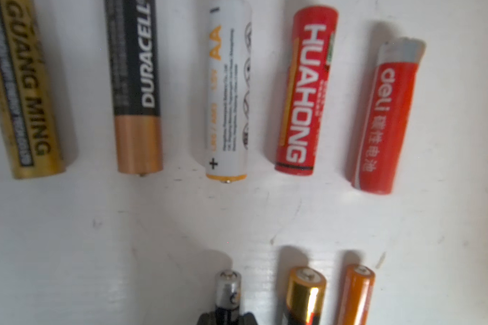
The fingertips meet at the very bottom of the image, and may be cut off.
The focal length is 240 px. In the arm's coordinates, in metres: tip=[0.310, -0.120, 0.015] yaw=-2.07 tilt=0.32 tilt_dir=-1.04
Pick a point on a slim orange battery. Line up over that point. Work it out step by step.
Slim orange battery: pixel (358, 286)
Going straight down, the gripper lands at: (228, 322)
Error right in the image ≈ 0.051 m
Error up in the image ≈ 0.012 m
Image right, in the arm's axes = (cos(yaw), sin(yaw)) = (cos(-2.07), sin(-2.07)) = (-0.479, -0.878)
Image up, in the arm's axes = (-sin(yaw), cos(yaw)) = (0.878, -0.479)
Move = error right × image right + error up × image up = 0.051 × (-0.479, -0.878) + 0.012 × (0.878, -0.479) = (-0.014, -0.051) m
Target = tip + move = (0.310, -0.120) + (-0.014, -0.051) = (0.296, -0.171) m
Distance to move = √((-0.014)² + (-0.051)²) = 0.053 m
Lined up to begin with (within 0.02 m)? 0.053 ≥ 0.02, so no
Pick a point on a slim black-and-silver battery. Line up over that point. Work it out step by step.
Slim black-and-silver battery: pixel (228, 279)
Going straight down, the gripper lands at: (228, 322)
Error right in the image ≈ -0.002 m
Error up in the image ≈ 0.020 m
Image right, in the arm's axes = (cos(yaw), sin(yaw)) = (cos(-2.07), sin(-2.07)) = (-0.479, -0.878)
Image up, in the arm's axes = (-sin(yaw), cos(yaw)) = (0.878, -0.479)
Move = error right × image right + error up × image up = -0.002 × (-0.479, -0.878) + 0.020 × (0.878, -0.479) = (0.019, -0.008) m
Target = tip + move = (0.310, -0.120) + (0.019, -0.008) = (0.329, -0.128) m
Distance to move = √(0.019² + (-0.008)²) = 0.021 m
Lined up to begin with (within 0.02 m)? 0.021 ≥ 0.02, so no
